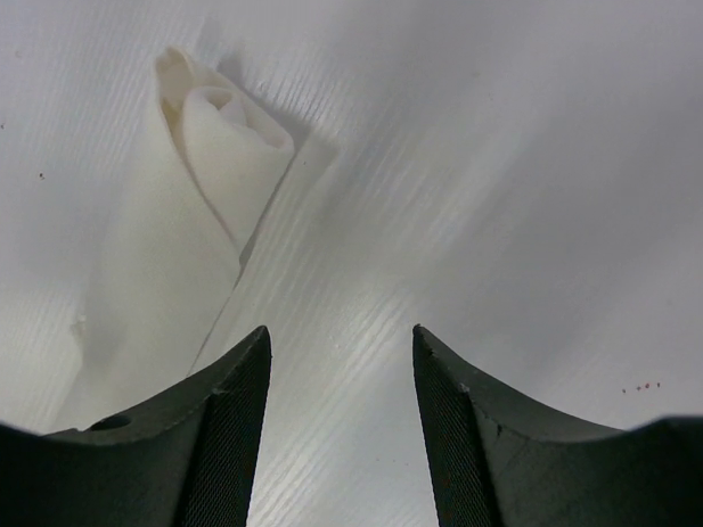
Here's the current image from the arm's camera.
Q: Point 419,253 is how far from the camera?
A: Around 183mm.
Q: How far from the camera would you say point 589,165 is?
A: Around 160mm.
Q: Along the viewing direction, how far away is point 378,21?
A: Around 161mm.
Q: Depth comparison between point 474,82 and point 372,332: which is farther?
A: Point 372,332.
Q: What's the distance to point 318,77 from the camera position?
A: Around 171mm.
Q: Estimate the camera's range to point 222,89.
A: Around 171mm.
